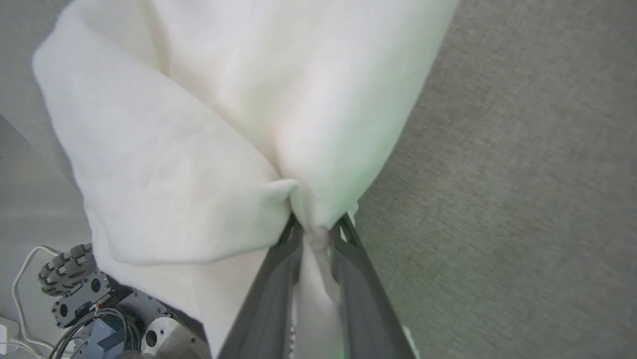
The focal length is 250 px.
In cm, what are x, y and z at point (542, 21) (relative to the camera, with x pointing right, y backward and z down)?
(10.4, -10.6, -7.2)

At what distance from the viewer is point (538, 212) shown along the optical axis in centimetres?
10.3

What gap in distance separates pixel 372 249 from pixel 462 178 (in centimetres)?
5.4

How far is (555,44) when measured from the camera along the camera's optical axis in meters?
0.105

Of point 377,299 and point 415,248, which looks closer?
point 377,299

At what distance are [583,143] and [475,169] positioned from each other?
0.148 ft

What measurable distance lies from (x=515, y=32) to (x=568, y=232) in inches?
3.63

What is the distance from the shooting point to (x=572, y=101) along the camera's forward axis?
10.2cm

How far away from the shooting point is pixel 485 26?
0.367ft

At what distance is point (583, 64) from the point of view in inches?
3.99

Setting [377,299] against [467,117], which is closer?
[377,299]

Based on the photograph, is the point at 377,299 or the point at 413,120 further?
the point at 413,120

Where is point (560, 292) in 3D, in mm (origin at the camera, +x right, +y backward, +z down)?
(105, -100, 49)

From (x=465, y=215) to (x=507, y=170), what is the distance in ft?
0.088

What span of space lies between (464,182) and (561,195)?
3.9cm

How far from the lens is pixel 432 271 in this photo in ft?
0.380

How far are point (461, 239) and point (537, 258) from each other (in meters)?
0.031

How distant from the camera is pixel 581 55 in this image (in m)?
0.102

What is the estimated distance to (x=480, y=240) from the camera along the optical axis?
0.360 ft

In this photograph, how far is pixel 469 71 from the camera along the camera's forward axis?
112mm

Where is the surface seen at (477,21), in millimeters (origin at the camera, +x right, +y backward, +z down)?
(76, -113, -74)
